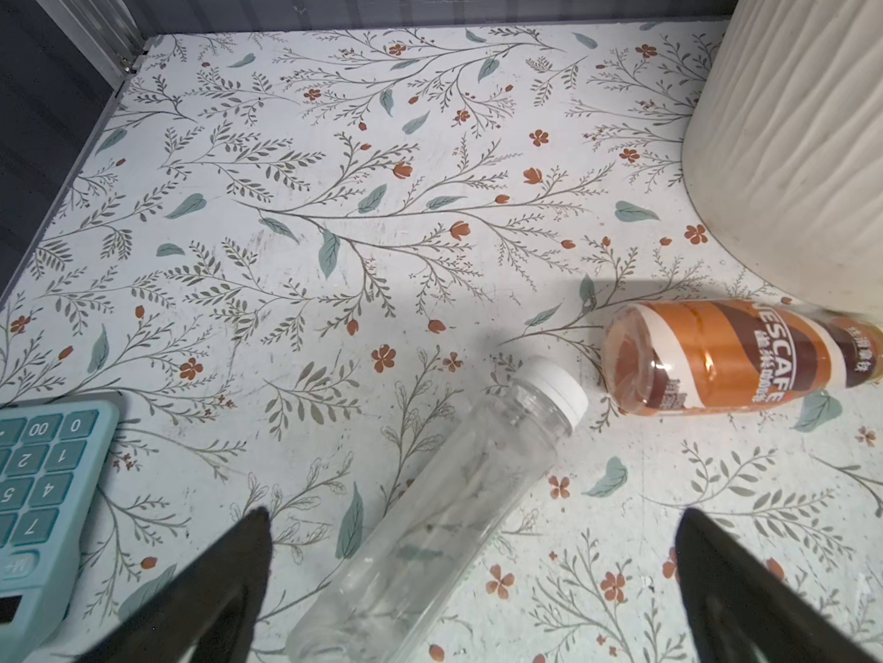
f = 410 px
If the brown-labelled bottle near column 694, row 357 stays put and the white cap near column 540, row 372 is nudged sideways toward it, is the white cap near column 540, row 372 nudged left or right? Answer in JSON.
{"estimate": "right"}
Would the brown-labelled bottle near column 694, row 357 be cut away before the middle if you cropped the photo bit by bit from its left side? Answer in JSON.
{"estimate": "no"}
